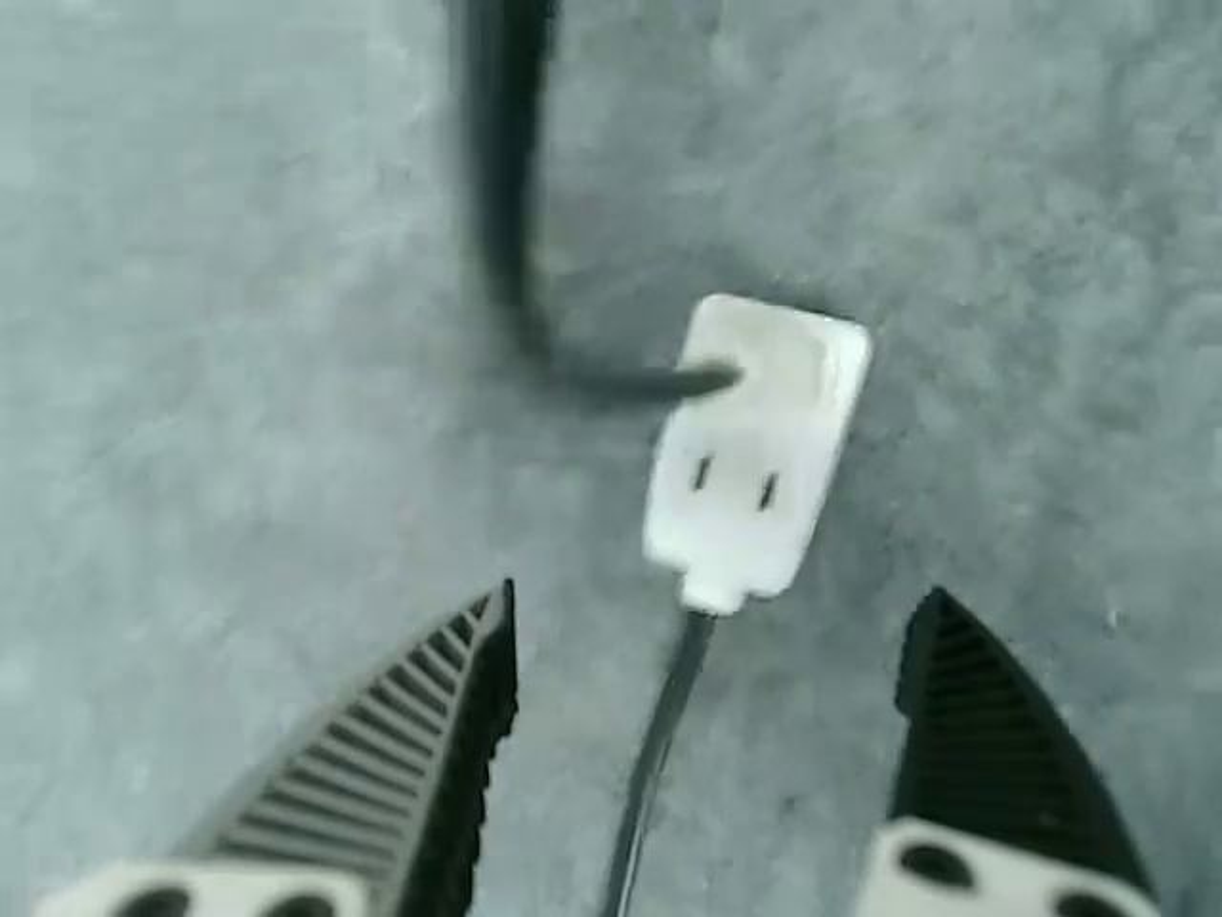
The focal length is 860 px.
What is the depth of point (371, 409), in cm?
19.6
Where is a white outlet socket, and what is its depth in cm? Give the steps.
Location: (755, 461)
Endpoints: (708, 612), (787, 308)
Apparent size = √((787 - 708)² + (612 - 308)²) = 314 px
Actual size ≈ 5.7 cm
Depth = focal length · actual size / apparent size = 860 · 5.7 / 314 = 15.6 cm
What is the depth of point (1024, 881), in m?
0.071
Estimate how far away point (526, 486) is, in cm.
18.5
